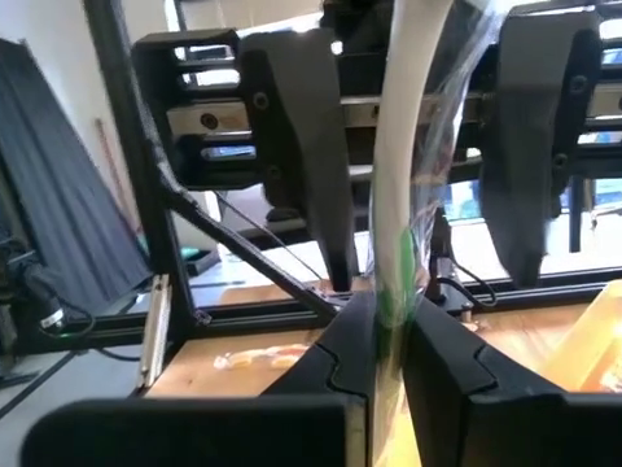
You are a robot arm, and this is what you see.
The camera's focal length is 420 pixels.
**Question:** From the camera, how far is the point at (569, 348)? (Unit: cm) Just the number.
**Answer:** 39.1

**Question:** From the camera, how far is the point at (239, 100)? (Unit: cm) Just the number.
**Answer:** 14.9

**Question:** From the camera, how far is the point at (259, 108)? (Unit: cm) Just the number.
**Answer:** 13.2

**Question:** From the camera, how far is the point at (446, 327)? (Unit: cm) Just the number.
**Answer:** 7.9

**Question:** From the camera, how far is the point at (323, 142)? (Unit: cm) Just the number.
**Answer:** 11.4

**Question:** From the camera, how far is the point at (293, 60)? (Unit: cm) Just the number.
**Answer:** 12.0

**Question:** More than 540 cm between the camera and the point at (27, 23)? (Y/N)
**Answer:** N

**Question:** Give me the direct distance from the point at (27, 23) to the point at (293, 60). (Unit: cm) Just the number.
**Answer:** 381.2

